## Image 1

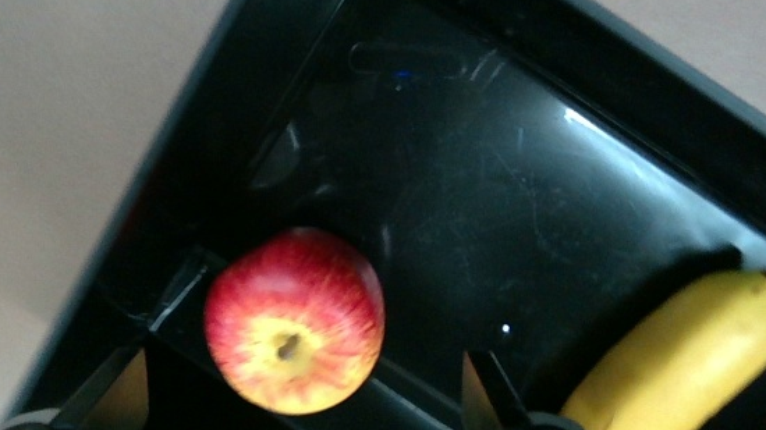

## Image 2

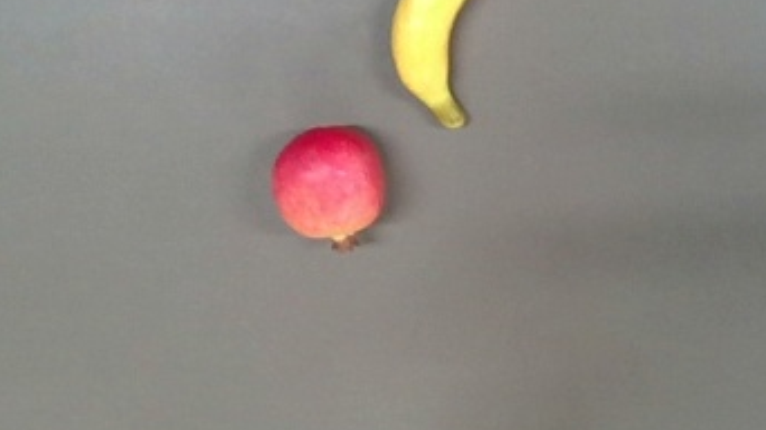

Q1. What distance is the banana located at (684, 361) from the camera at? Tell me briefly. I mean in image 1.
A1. 216 millimetres.

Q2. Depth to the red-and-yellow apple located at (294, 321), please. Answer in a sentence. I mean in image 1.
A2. The red-and-yellow apple located at (294, 321) sits about 203 millimetres away.

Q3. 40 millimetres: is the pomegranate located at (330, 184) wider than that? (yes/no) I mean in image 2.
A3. Yes

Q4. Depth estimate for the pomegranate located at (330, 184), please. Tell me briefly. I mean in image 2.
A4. Depth: 574 millimetres.

